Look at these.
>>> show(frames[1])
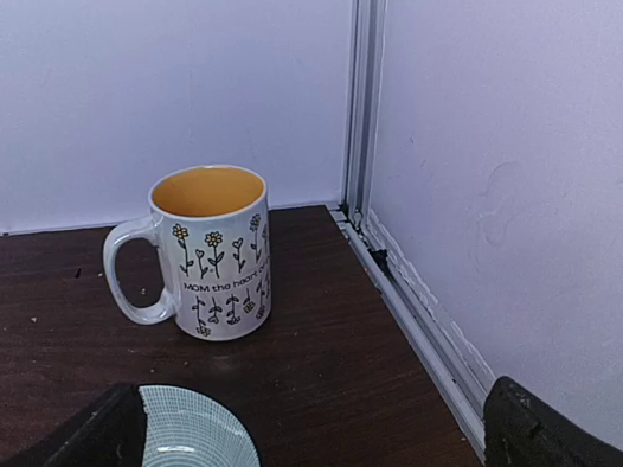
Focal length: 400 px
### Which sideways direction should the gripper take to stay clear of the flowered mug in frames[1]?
right

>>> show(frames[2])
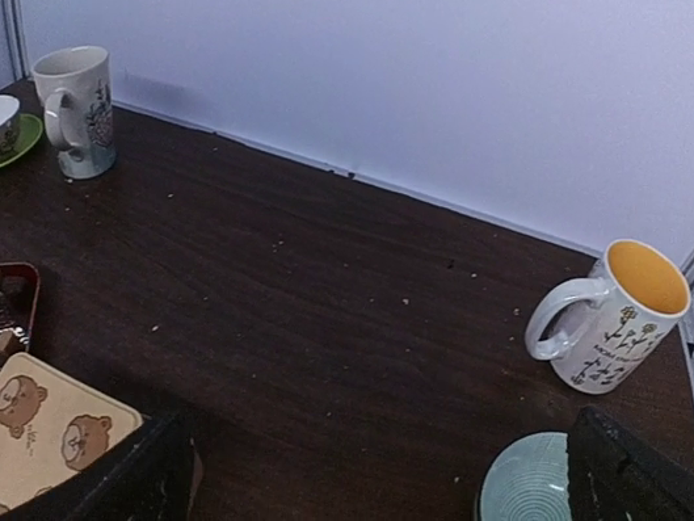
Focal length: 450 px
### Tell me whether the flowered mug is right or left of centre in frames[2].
right

